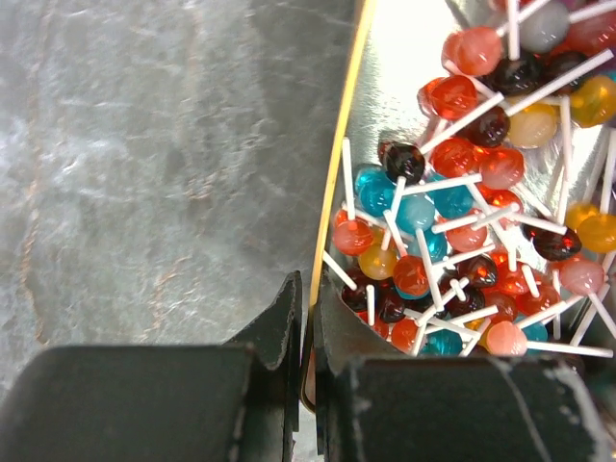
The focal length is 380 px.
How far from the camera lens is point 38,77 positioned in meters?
0.14

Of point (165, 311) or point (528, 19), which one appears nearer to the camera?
point (528, 19)

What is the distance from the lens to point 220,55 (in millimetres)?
131

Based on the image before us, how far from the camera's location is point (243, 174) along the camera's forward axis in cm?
14.8

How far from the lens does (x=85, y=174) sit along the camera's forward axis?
15.2 cm

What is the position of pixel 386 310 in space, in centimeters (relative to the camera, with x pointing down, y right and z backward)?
(3.0, 2.8, -14.7)

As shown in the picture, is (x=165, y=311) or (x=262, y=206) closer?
(x=262, y=206)

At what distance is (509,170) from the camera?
0.13 m

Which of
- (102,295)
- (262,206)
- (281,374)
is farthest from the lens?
(102,295)

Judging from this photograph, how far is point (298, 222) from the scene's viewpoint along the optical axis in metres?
0.15

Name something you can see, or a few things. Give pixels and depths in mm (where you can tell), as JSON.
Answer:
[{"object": "shiny gold-rimmed tin", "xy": [336, 183]}, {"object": "candies", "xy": [453, 208], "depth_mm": 136}]

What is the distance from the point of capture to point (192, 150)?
0.15 meters

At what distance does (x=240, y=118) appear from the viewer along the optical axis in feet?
0.46

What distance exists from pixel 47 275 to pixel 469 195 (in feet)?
0.60

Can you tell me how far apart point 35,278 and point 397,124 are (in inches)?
6.84

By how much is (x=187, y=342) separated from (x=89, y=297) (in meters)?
0.05

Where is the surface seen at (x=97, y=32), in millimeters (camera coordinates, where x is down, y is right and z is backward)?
(-71, -77, -132)

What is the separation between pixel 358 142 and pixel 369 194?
2.0 centimetres
